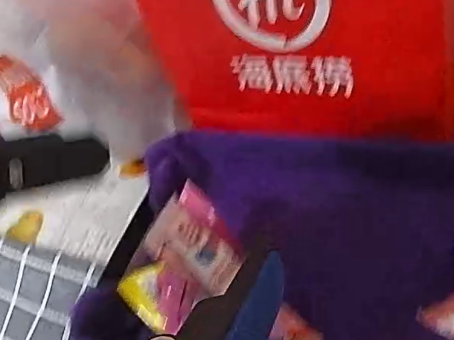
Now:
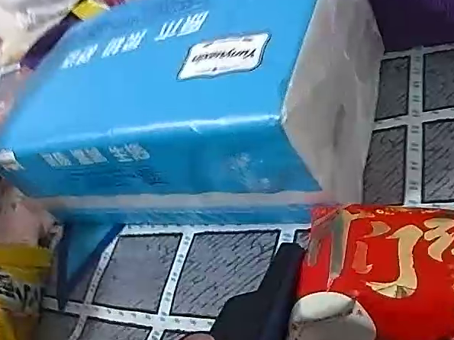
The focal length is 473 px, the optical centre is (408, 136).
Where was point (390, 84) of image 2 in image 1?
out of view
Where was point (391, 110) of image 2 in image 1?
out of view
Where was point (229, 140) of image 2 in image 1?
out of view
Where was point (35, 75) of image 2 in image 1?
out of view
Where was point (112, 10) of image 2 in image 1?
out of view
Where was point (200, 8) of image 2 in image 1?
out of view
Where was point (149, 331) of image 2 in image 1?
out of view
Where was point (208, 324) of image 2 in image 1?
out of view
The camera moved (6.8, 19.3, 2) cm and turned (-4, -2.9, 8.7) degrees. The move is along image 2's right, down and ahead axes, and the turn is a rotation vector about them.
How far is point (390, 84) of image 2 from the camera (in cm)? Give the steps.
Same point in image 1: out of view, so can't triangulate
Depth ≈ 18.6 cm
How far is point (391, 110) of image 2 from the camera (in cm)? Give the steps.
Same point in image 1: out of view, so can't triangulate
Depth ≈ 17.6 cm
